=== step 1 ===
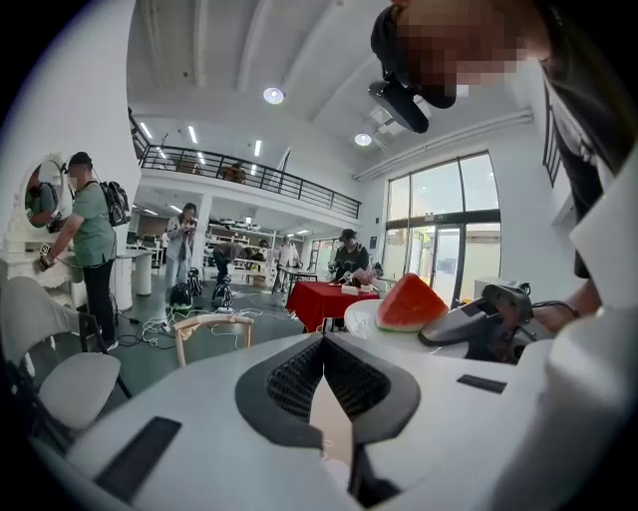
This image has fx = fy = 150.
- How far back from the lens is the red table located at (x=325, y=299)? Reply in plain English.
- The camera sees the red table located at (x=325, y=299) at a depth of 1.24 m.
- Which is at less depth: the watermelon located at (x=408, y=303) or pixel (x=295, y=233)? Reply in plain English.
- Looking at the watermelon located at (x=408, y=303) and pixel (x=295, y=233), what sits nearer the lens is the watermelon located at (x=408, y=303).
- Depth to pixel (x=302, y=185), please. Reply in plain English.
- In this image, the depth of pixel (x=302, y=185) is roughly 4.83 m.
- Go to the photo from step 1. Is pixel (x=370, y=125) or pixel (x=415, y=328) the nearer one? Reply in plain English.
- For pixel (x=370, y=125) versus pixel (x=415, y=328), closer to the camera is pixel (x=415, y=328).
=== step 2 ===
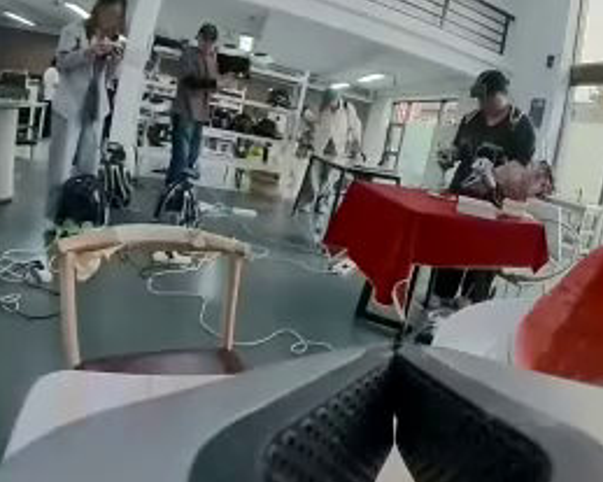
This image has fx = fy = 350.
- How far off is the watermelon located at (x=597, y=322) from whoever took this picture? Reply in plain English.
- Relative to the camera, the watermelon located at (x=597, y=322) sits at a depth of 0.11 m.
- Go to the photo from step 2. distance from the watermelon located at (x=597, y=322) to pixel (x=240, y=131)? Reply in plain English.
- The 3D distance between the watermelon located at (x=597, y=322) and pixel (x=240, y=131) comes to 4.65 m.
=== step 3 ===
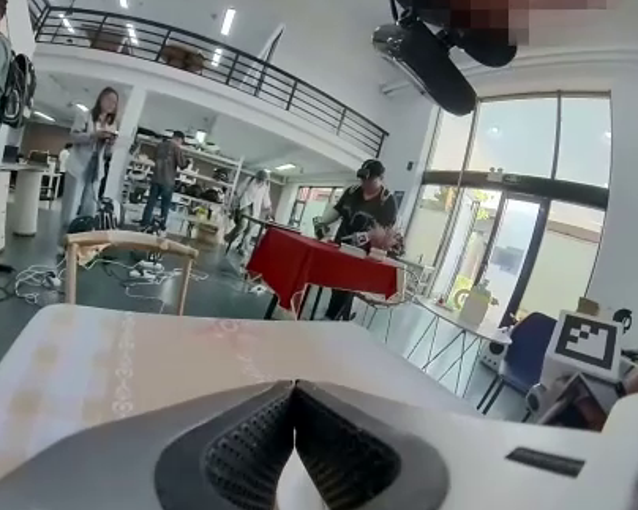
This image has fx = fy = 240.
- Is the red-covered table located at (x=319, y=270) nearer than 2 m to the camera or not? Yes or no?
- Yes
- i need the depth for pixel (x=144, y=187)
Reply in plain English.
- From where the picture was taken, pixel (x=144, y=187) is about 3.48 m away.
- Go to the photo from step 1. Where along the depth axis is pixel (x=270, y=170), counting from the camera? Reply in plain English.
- The camera sees pixel (x=270, y=170) at a depth of 4.25 m.
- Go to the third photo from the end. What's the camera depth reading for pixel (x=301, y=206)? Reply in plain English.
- Measured from the camera, pixel (x=301, y=206) is 4.63 m away.
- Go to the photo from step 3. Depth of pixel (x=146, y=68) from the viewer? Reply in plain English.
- Looking through the camera, pixel (x=146, y=68) is about 2.75 m away.
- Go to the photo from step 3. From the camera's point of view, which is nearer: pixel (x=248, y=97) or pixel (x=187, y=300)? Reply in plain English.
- Looking at pixel (x=248, y=97) and pixel (x=187, y=300), the camera sits closer to pixel (x=187, y=300).
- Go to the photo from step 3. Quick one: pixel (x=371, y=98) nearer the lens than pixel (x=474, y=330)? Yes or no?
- No
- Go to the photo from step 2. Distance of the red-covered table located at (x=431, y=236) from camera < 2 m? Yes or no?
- Yes
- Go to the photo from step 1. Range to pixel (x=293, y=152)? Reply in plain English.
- In camera coordinates, pixel (x=293, y=152) has a depth of 4.83 m.
